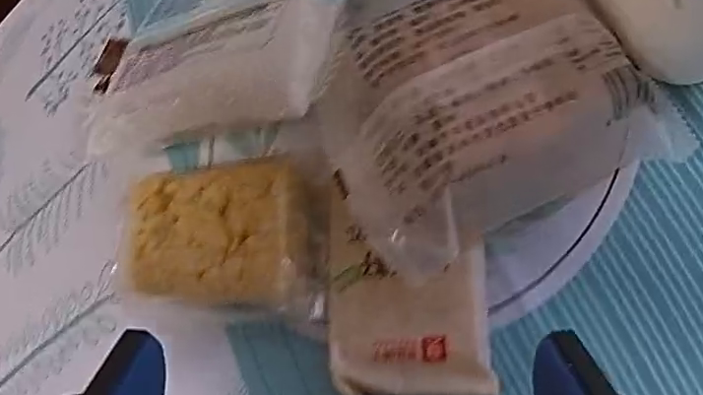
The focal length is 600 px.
Tap the beige pack at pixel (411, 322) on its left side, camera view. Does the beige pack at pixel (411, 322) end up closer or farther, relative to the yellow rice-cracker pack at pixel (223, 238)? -> farther
If this photo were mirrored horizontally, which would appear on the left, the beige pack at pixel (411, 322) or the yellow rice-cracker pack at pixel (223, 238)? -> the beige pack
